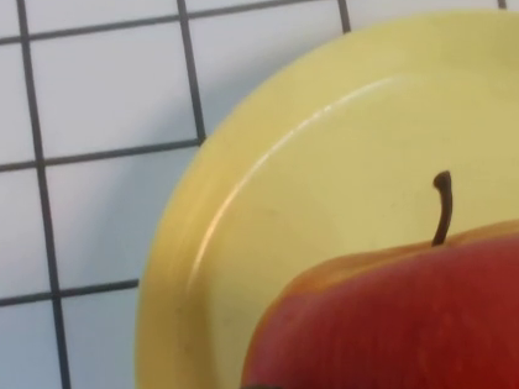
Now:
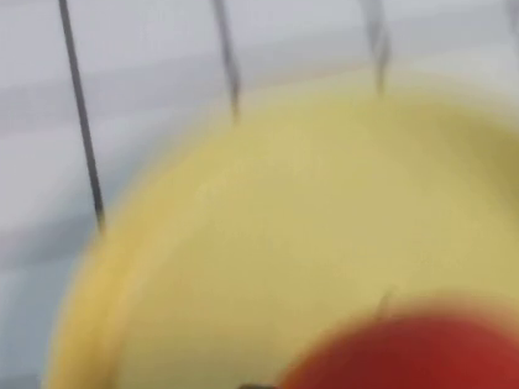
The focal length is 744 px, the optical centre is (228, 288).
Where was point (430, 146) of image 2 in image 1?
out of view
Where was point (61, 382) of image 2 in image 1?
[155, 278]
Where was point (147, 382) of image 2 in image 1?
[240, 284]
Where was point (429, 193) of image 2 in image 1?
out of view
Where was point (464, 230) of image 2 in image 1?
out of view
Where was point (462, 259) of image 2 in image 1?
out of view
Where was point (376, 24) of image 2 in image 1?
out of view
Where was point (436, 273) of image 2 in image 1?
out of view
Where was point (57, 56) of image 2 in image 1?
out of view
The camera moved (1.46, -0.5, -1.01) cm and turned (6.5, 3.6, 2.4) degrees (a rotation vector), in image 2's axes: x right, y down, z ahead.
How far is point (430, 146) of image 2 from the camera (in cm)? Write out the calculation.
In image 1: out of view, so can't triangulate
Depth ≈ 22.7 cm
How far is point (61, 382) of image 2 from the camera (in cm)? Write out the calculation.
In image 1: (155, 278)
Lens distortion: small
With the camera's turn undone = (155, 278) rotated by (-6.5, -3.6, -2.4) degrees = (108, 367)
Shift in x = 108 - 61 = 47 px
Pixels from centre = 108 - 228 = -120 px
Depth = (focal length · move right - pixels from centre · move ahead) / shift = (744 · 1.46 - (-120) · (-1.01)) / 47 = (1086.24 - 121.2) / 47 = 965.04 / 47 = 20.5 cm
